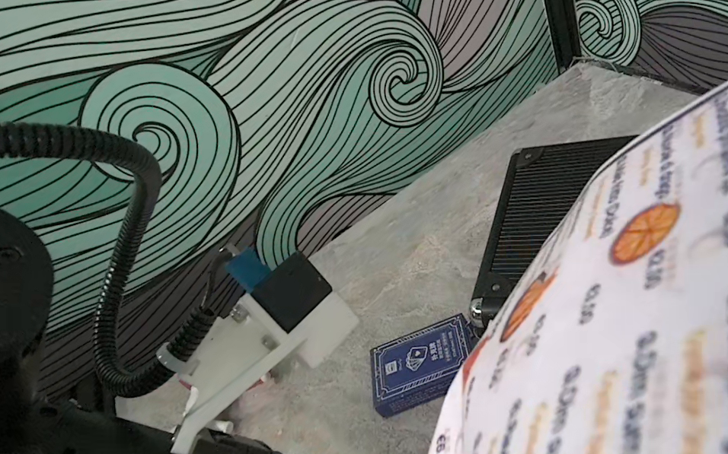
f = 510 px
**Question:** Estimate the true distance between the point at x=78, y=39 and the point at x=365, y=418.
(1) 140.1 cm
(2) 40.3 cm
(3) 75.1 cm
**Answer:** (2)

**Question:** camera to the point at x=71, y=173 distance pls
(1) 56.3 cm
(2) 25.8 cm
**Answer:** (1)

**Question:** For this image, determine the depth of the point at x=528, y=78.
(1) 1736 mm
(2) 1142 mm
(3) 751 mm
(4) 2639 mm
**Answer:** (3)

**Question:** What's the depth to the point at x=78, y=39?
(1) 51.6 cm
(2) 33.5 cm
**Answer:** (1)

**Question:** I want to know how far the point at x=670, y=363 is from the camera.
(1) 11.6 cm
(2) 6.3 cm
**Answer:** (2)

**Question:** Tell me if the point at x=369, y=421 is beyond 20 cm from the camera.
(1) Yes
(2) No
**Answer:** (1)

